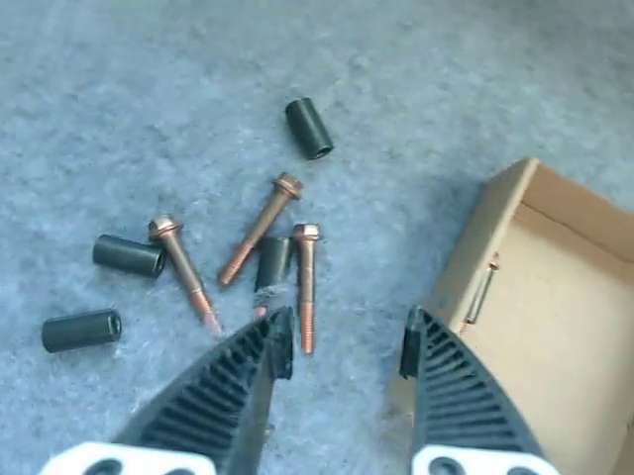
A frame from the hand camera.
Estimate the true distance between the point at 204,343 and the point at 233,329.
A) 3.6 cm
B) 1.8 cm
B
How far is the point at 49,112 located from the point at 608,324?
A) 36.7 cm
B) 24.6 cm
A
depth from camera for the point at 103,206
A) 97.2 cm
B) 188.8 cm
C) 25.8 cm
D) 50.1 cm
C
What's the distance between the point at 580,250 and the point at 329,85?
A) 19.5 cm
B) 31.4 cm
A
How far into the scene is the point at 329,85, counting from the camera?
A) 28.9 cm
B) 56.3 cm
C) 109.7 cm
A
Give the depth of the point at 608,324 relative to the camera.
A) 7.6 cm
B) 14.7 cm
C) 55.3 cm
D) 28.6 cm
D
